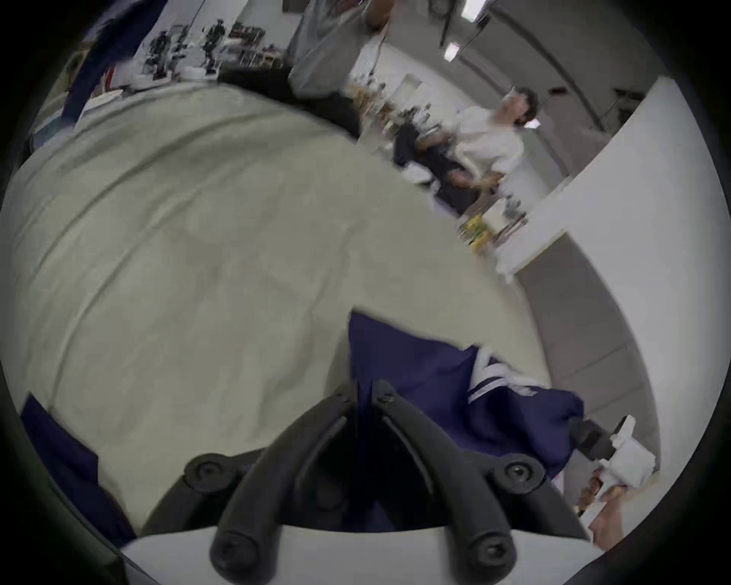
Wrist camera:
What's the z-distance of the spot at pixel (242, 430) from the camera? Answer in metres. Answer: The z-distance from the camera to the spot at pixel (242, 430) is 0.142 meters.
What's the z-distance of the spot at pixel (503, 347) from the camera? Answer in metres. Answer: The z-distance from the camera to the spot at pixel (503, 347) is 0.477 meters.
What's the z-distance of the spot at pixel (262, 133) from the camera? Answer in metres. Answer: The z-distance from the camera to the spot at pixel (262, 133) is 0.408 meters.
